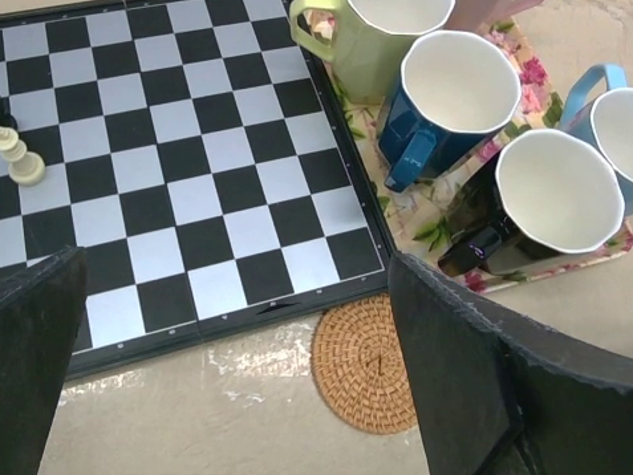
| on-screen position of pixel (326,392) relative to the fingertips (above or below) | Below |
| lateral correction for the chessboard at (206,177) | 0.037 m left |
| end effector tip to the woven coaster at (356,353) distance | 0.259 m |
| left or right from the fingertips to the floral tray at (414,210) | Right |
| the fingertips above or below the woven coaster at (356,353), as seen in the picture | Above |
